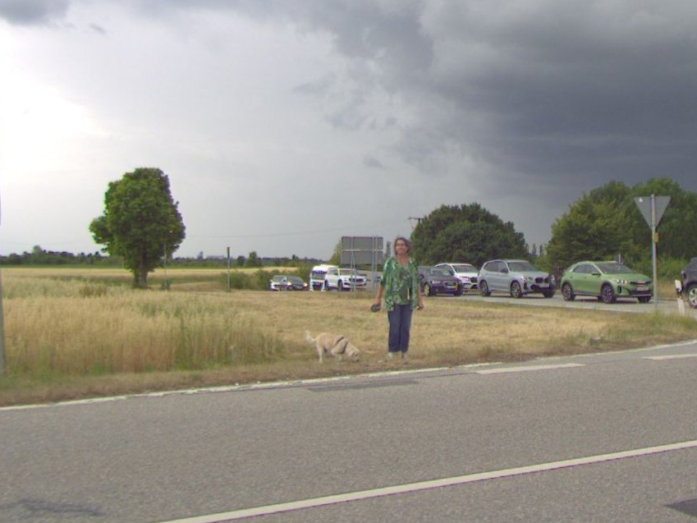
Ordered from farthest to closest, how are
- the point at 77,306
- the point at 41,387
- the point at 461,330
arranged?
the point at 461,330 → the point at 77,306 → the point at 41,387

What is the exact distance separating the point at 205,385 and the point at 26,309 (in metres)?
4.34

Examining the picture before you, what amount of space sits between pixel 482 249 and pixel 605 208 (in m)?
15.6

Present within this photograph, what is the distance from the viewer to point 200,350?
11158mm

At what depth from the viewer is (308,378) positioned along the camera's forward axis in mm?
8837

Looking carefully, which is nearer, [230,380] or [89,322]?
[230,380]

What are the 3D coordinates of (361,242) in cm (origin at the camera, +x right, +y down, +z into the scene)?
(70, -87, 3923)

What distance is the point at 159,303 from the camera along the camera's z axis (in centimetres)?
1327

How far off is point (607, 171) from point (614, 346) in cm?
5741

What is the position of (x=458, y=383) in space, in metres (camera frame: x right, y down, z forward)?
(1.17, 1.24, 8.47)

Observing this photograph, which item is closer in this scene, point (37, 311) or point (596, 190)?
point (37, 311)

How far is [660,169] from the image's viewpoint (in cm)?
5851

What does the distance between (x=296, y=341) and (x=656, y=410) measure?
23.5ft

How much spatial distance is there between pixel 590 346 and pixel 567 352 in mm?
916

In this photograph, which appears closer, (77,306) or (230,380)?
(230,380)

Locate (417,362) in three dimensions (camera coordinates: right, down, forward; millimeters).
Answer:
(879, 1211, 10053)

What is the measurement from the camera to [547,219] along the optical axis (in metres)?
55.5

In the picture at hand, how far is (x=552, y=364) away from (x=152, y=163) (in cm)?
5240

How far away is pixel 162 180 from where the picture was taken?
6024 centimetres

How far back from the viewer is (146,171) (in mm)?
58691

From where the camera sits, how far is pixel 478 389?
8.23 meters

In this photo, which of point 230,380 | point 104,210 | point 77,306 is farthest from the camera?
point 104,210

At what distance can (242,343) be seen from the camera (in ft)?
39.2
